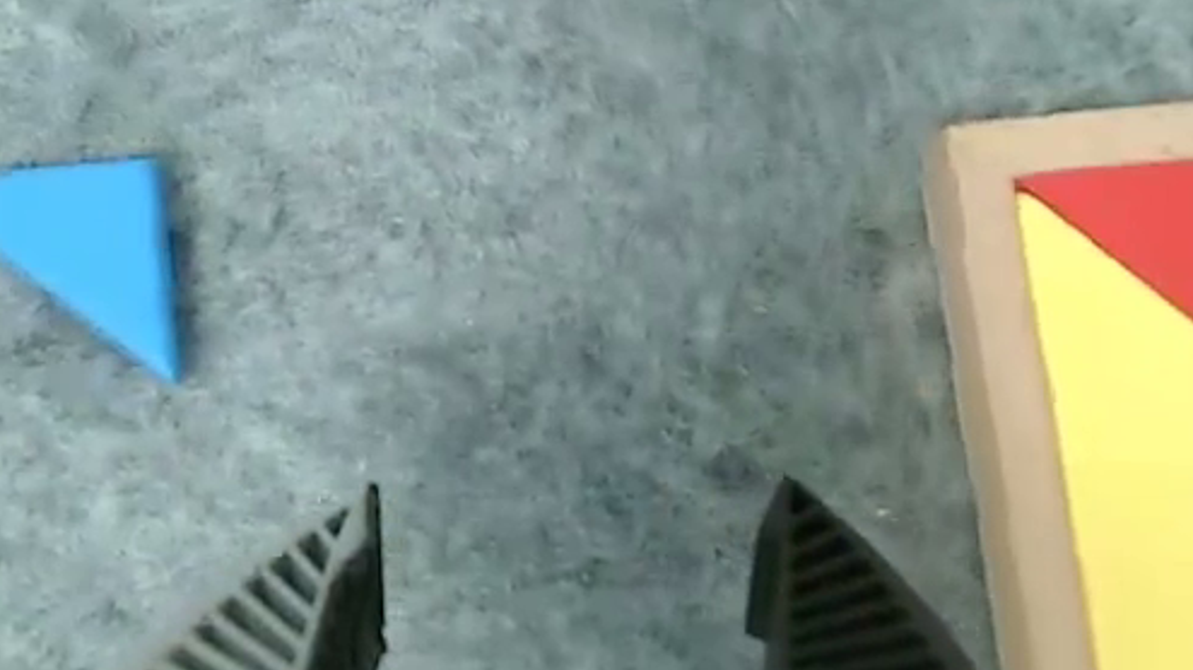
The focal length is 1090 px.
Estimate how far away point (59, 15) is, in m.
0.164
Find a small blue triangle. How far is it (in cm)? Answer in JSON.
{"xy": [83, 247], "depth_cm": 15.3}
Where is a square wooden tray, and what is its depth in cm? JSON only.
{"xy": [972, 391], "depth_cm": 15.9}
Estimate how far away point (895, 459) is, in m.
0.160
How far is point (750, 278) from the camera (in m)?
0.163
